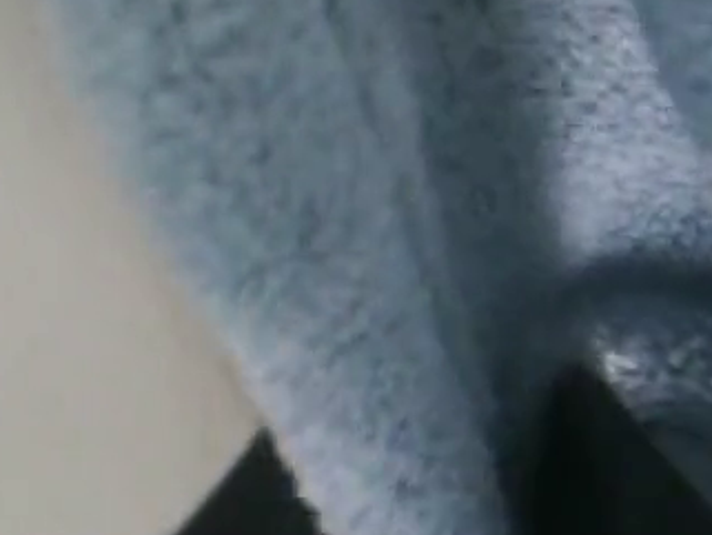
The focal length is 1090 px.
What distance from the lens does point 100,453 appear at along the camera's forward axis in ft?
0.430

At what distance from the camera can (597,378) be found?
0.116 meters

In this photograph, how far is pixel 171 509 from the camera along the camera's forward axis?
132 mm

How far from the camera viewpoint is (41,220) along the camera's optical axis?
0.418ft

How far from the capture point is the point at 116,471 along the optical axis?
0.431 ft

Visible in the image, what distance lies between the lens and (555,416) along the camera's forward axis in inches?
4.22

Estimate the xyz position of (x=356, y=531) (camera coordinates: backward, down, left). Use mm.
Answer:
(-91, 21, 0)

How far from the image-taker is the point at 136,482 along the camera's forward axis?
5.18 inches

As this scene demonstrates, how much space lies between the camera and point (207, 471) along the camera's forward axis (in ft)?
0.432

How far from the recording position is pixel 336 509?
0.090 metres
